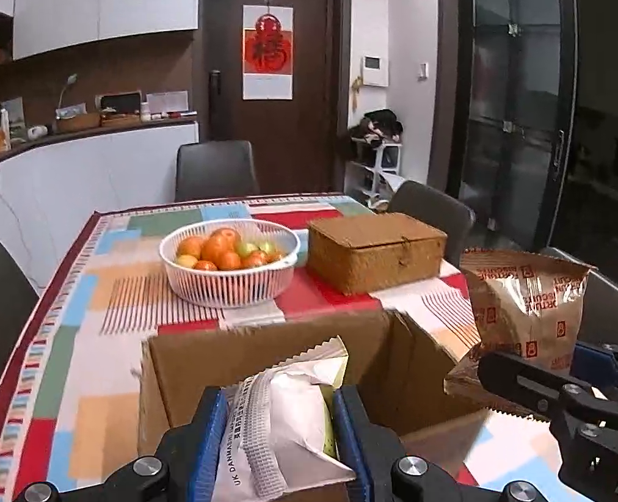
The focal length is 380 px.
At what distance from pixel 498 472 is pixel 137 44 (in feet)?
7.845

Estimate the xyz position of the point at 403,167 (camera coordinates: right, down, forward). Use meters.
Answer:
(0.610, -0.544, 2.332)

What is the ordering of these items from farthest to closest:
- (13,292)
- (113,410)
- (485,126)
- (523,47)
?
(485,126) → (523,47) → (13,292) → (113,410)

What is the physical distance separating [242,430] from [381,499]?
0.146ft

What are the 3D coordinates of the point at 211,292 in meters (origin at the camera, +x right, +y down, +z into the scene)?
(-0.157, 0.065, 0.589)

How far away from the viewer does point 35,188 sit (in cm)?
155.9

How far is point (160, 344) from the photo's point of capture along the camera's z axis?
28.5cm

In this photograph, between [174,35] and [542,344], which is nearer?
[542,344]

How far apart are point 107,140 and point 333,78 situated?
1507mm

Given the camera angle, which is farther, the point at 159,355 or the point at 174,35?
the point at 174,35

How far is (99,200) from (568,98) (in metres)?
2.311

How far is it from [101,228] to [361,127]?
1.834m

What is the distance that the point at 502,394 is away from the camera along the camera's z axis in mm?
132

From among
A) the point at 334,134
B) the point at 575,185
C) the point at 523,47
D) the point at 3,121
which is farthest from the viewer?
the point at 575,185

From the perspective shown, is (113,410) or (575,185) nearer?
(113,410)

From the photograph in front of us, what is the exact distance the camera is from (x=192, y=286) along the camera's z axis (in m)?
0.593

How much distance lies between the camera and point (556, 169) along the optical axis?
1.327 meters

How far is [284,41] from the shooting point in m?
2.255

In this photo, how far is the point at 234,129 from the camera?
2.385 m

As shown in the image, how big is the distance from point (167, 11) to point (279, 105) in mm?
1041

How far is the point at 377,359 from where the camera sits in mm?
362

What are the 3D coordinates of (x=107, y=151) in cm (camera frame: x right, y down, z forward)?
(-104.2, -55.8, 174.1)

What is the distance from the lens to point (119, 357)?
0.467 m
